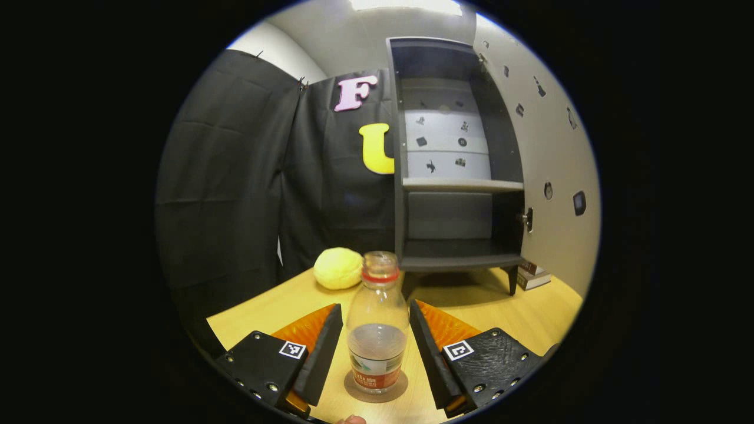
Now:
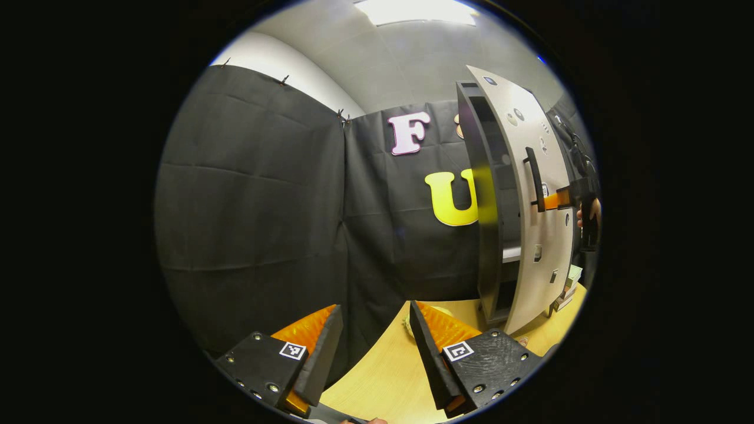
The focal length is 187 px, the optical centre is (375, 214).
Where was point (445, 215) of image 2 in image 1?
[373, 162]
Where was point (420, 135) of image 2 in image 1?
[364, 94]
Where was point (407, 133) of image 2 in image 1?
[352, 93]
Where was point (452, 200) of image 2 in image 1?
[383, 149]
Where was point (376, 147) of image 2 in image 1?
[322, 105]
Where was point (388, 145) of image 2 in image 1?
[333, 103]
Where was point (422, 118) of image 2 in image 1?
[369, 80]
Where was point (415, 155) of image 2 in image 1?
[355, 111]
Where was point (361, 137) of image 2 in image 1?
[312, 98]
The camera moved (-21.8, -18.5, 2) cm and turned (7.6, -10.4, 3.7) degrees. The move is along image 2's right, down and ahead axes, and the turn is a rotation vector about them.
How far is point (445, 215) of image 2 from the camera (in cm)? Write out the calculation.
Match in image 1: (373, 162)
Lens distortion: too large to triangulate
Depth ~ 93.0 cm
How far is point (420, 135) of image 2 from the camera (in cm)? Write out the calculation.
Match in image 1: (364, 94)
Lens distortion: too large to triangulate
Depth ~ 105.6 cm
